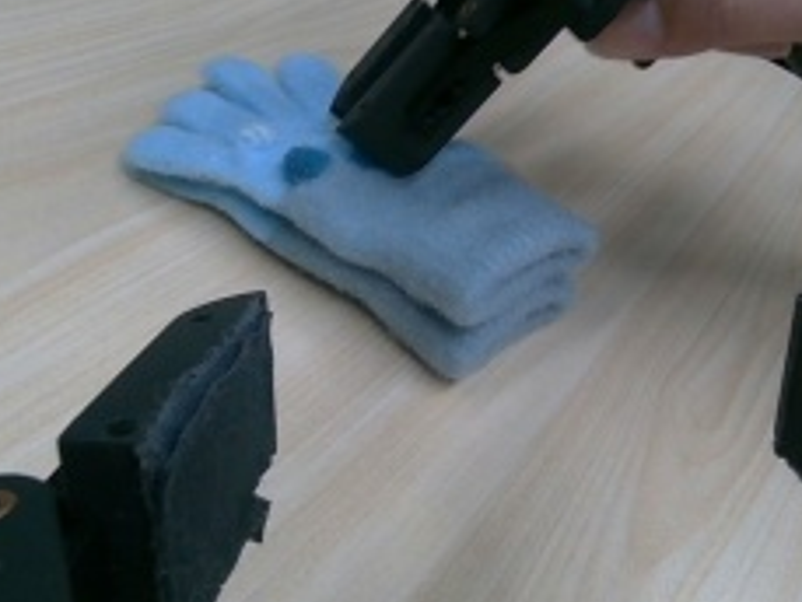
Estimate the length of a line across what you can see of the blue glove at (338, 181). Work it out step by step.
True size ≈ 12.7 cm
Endpoints: (199, 91), (548, 318)
Apparent size = √((548 - 199)² + (318 - 91)²) = 416 px
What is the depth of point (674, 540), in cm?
18.1
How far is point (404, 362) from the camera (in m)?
0.198
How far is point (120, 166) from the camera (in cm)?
22.1
